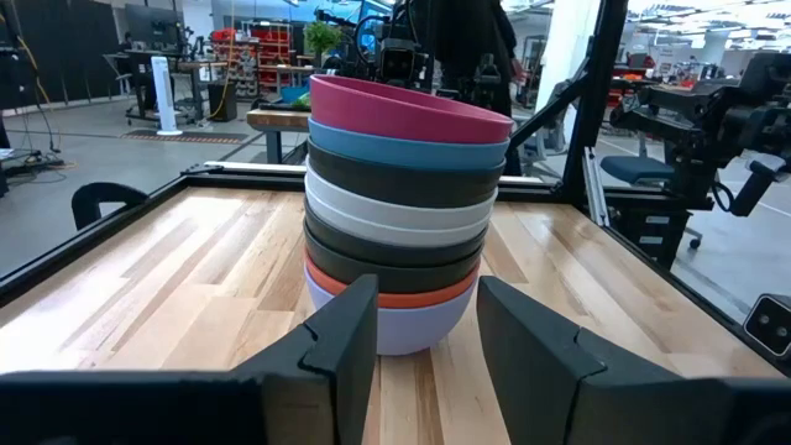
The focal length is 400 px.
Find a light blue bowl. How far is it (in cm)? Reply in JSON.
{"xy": [397, 152], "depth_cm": 22.6}
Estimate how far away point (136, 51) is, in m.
5.108
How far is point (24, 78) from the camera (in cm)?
340.1
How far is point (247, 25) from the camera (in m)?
5.101
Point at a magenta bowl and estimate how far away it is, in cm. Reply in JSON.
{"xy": [355, 105], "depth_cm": 22.2}
